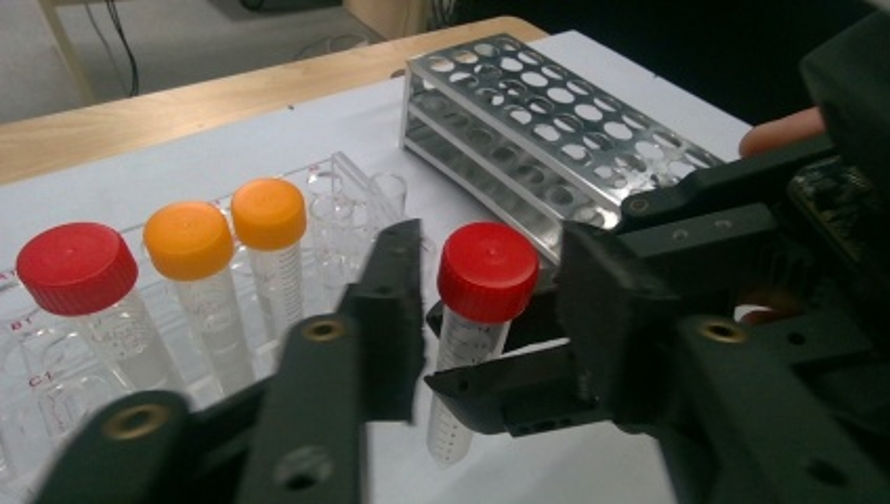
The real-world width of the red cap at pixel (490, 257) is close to 2.1 centimetres.
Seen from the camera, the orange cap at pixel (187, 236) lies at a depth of 12.0 centimetres.
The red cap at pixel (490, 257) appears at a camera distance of 10.1 centimetres.
